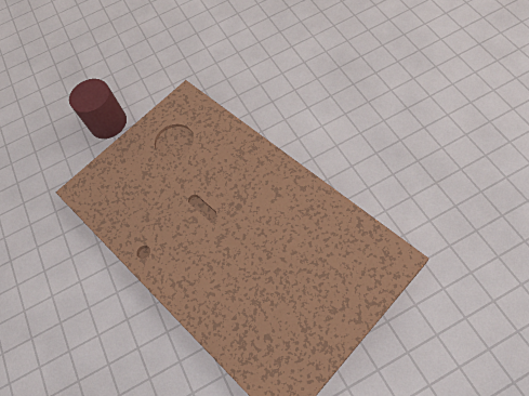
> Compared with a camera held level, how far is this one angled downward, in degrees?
About 63°
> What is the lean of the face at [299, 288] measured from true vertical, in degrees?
About 90°
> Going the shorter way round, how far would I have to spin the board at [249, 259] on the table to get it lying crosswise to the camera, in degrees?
About 43°
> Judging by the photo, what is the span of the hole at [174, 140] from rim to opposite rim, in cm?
About 3 centimetres
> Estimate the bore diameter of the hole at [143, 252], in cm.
About 1 centimetre
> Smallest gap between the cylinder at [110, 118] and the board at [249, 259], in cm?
About 1 centimetre
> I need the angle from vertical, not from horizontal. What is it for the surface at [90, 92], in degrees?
About 90°
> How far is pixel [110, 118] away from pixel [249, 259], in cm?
About 15 centimetres
